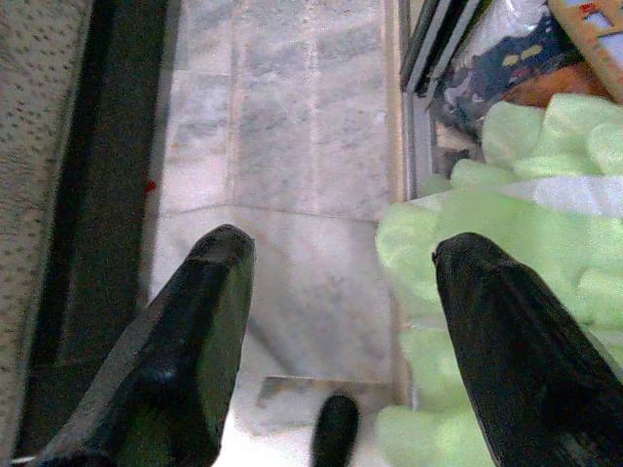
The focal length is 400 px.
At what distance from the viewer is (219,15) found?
84.8cm

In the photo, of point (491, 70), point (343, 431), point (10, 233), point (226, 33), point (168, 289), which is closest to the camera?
point (168, 289)

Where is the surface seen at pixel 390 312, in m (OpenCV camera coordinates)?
(0.140, 0.151, 0.713)

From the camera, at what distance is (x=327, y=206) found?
75.3 centimetres

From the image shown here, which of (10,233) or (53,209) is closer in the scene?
(10,233)

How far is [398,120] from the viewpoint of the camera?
725mm

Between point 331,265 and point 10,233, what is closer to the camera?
point 10,233

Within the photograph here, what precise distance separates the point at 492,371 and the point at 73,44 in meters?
0.68

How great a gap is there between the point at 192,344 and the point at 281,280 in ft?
2.19

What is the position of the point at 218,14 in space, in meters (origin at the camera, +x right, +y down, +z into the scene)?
(-0.204, -0.463, 0.849)

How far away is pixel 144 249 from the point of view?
74.3 cm

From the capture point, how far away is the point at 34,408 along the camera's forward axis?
515mm

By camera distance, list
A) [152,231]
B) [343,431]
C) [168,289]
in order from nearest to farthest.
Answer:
[168,289], [343,431], [152,231]

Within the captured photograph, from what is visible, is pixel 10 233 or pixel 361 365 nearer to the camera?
pixel 10 233

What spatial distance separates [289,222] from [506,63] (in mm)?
430

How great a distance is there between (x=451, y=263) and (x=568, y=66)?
0.43 metres

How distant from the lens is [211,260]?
77mm

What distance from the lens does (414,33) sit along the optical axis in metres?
0.61

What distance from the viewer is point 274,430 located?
2.228ft

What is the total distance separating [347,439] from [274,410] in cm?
13.1

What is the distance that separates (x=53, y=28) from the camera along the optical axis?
1.711 feet

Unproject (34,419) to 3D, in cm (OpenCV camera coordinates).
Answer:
(-36.3, 24.8, 51.5)

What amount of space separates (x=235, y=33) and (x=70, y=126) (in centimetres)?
42.3
